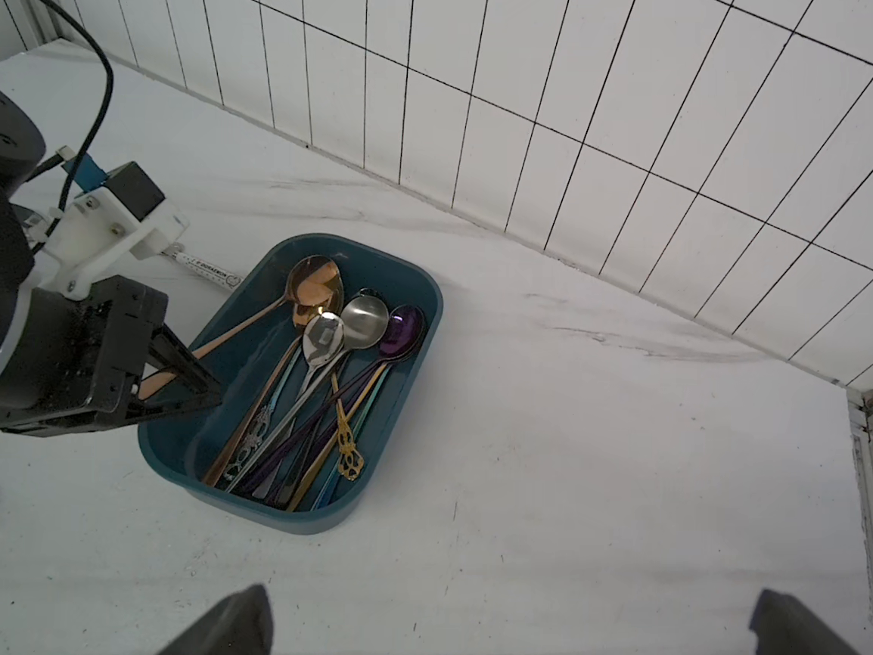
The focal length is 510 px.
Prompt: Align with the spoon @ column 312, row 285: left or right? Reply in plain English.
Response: The lateral correction needed for the spoon @ column 312, row 285 is to the left.

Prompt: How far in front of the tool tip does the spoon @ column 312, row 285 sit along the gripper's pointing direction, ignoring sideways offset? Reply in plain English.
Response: Moving straight along its axis, the tool tip reaches the level of the spoon @ column 312, row 285 after 15.1 in.

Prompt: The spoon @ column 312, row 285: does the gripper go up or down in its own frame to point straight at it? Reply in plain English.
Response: In the gripper's own frame, the vertical direction toward the spoon @ column 312, row 285 is down.

